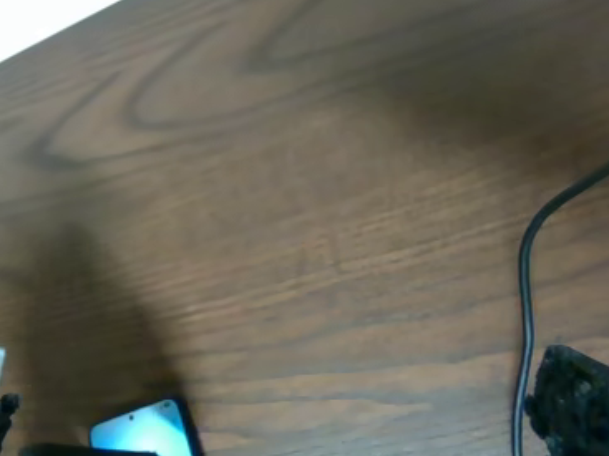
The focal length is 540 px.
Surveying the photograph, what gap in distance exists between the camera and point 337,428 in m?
0.316

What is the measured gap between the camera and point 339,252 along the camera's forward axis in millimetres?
336

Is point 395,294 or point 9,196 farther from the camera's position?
point 9,196

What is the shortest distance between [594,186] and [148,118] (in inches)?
11.53

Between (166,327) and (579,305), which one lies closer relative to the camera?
(579,305)

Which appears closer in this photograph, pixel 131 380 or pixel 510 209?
pixel 510 209

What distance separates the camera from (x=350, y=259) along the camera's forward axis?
0.333 meters

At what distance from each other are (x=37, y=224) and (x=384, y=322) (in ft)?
0.902

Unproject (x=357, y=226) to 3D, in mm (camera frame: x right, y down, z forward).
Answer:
(32, -1, 337)

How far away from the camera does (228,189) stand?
36.5cm

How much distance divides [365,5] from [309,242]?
0.541ft

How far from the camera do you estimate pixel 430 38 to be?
1.143ft

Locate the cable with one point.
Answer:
(526, 287)

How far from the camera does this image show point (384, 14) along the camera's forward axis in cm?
36.0

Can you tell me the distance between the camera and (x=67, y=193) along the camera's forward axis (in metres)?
0.402

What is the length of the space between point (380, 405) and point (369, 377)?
0.64 inches

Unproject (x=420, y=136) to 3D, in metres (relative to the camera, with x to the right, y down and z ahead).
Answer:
(0.070, -0.056, 0.338)

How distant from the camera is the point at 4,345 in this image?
39.0 centimetres
